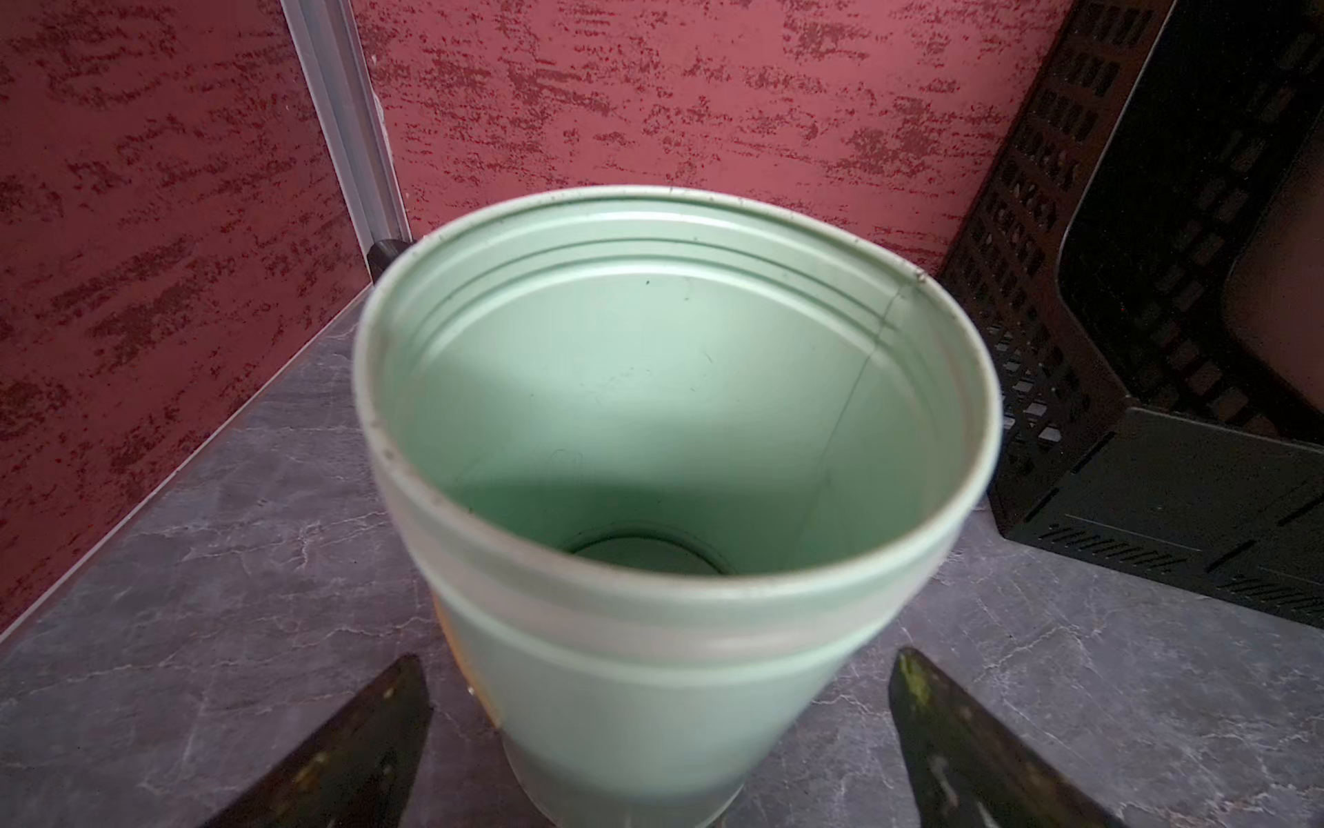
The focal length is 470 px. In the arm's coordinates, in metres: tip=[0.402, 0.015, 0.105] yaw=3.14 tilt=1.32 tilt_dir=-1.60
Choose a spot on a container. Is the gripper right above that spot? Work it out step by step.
Container: at (1160, 475)
Going straight down, the gripper lands at: (630, 795)
Error right in the image ≈ 0.223 m
Error up in the image ≈ 0.094 m
Image right, in the arm's axes = (cos(yaw), sin(yaw)) = (cos(3.14), sin(3.14)) = (-1.000, 0.002)
Image up, in the arm's axes = (-sin(yaw), cos(yaw)) = (-0.002, -1.000)
Move = error right × image right + error up × image up = 0.223 × (-1.000, 0.002) + 0.094 × (-0.002, -1.000) = (-0.223, -0.094) m
Target = tip + move = (0.402, 0.015) + (-0.223, -0.094) = (0.179, -0.079) m
Length of the move = √((-0.223)² + (-0.094)²) = 0.242 m
Lined up (within 0.02 m)? 0.242 ≥ 0.02, so no
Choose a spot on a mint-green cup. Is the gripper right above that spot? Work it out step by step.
Mint-green cup: at (614, 323)
Going straight down, the gripper lands at: (630, 795)
Error right in the image ≈ -0.014 m
Error up in the image ≈ 0.073 m
Image right, in the arm's axes = (cos(yaw), sin(yaw)) = (cos(3.14), sin(3.14)) = (-1.000, 0.002)
Image up, in the arm's axes = (-sin(yaw), cos(yaw)) = (-0.002, -1.000)
Move = error right × image right + error up × image up = -0.014 × (-1.000, 0.002) + 0.073 × (-0.002, -1.000) = (0.014, -0.073) m
Target = tip + move = (0.402, 0.015) + (0.014, -0.073) = (0.416, -0.058) m
Length of the move = √(0.014² + (-0.073)²) = 0.074 m
Lined up (within 0.02 m)? 0.074 ≥ 0.02, so no
